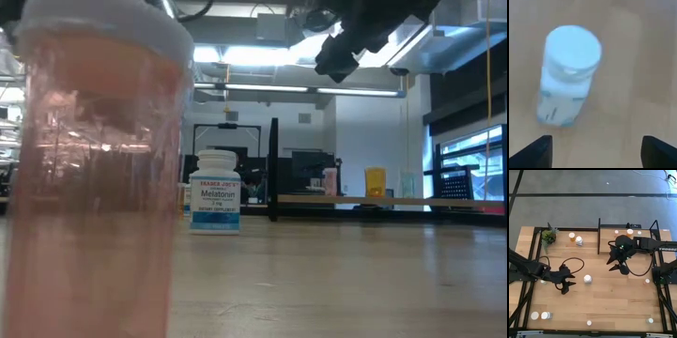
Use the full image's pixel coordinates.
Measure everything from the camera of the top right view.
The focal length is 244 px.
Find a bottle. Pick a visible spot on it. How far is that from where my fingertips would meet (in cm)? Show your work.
Where the fingertips would meet: pixel (597, 150), depth: about 11.0 cm
Bottle: pixel (567, 75), depth: about 16.2 cm
Ahead = object depth - fingertip depth = 16.2 - 11.0 = 5.2 cm
Right of the fingertips: about -1.5 cm
Down from the fingertips: about -4.1 cm
Distance = sqrt(ahead^2 + right^2 + down^2) = sqrt(5.2^2 + (-1.5)^2 + (-4.1)^2) = 6.8 cm
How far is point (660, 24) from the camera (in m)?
0.328
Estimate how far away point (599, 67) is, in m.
0.270
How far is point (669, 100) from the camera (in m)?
0.269
